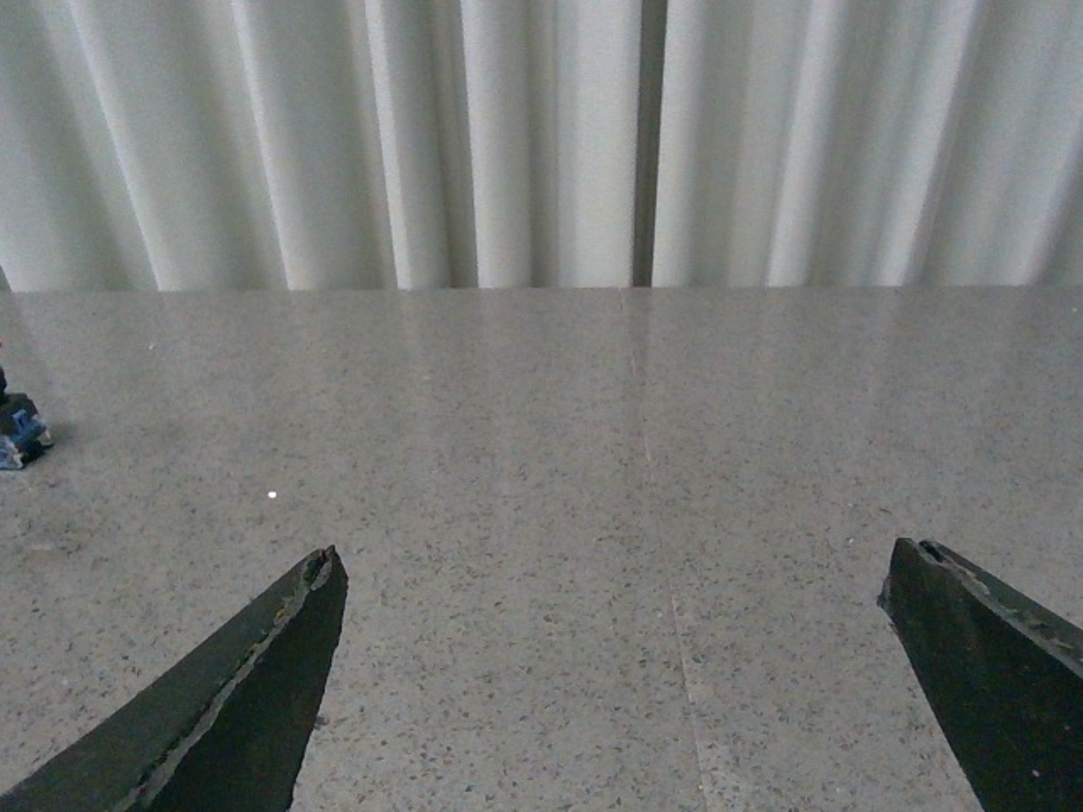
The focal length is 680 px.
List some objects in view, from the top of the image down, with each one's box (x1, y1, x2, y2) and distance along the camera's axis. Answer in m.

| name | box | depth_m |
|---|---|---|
| white curtain | [0, 0, 1083, 291] | 0.627 |
| dark blue object | [0, 392, 52, 470] | 0.408 |

